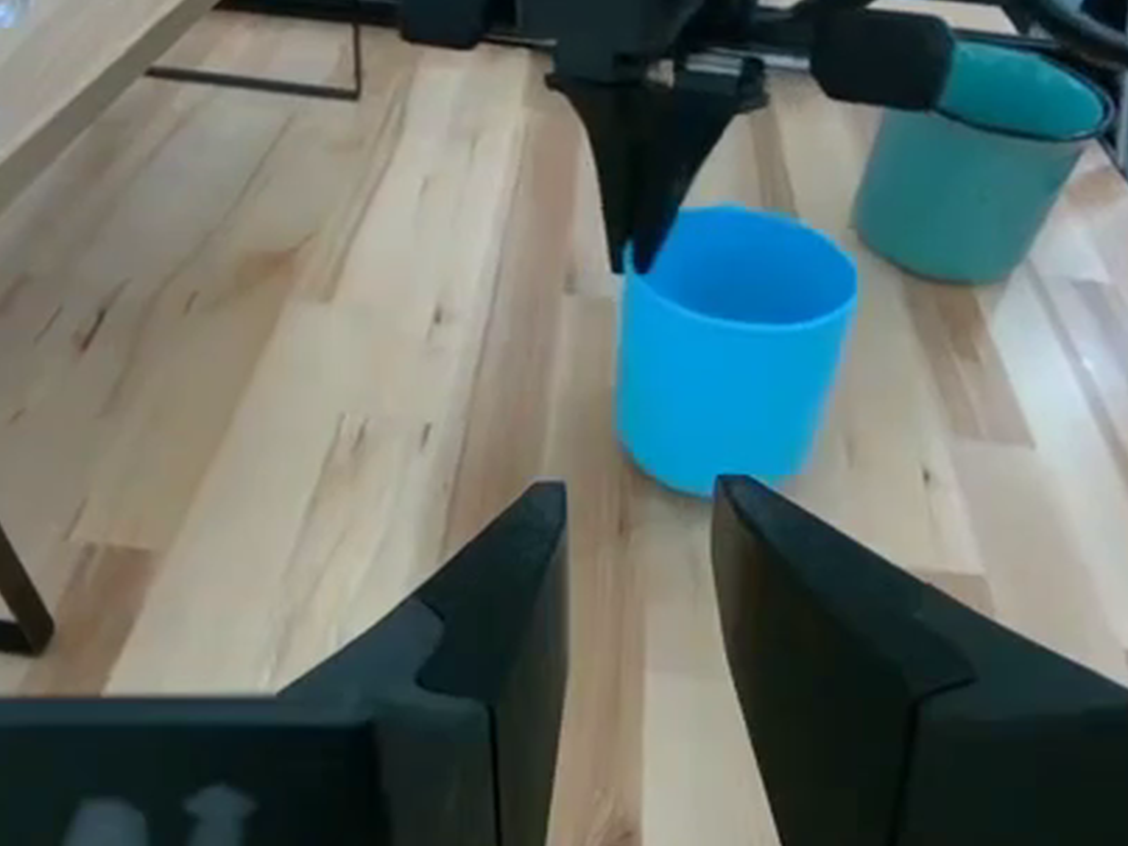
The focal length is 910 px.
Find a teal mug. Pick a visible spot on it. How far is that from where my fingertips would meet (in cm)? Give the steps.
Where the fingertips would meet: pixel (637, 519), depth ≈ 11.0 cm
Teal mug: pixel (975, 157), depth ≈ 43.8 cm
Forward = object depth - fingertip depth = 43.8 - 11.0 = 32.8 cm
Right of the fingertips ≈ 19.5 cm
Down from the fingertips ≈ -11.8 cm
Total distance = √(forward² + right² + down²) = √(32.8² + 19.5² + (-11.8)²) = 39.9 cm
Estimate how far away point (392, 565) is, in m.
0.332
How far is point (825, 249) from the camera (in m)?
0.340
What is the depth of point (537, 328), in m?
0.438
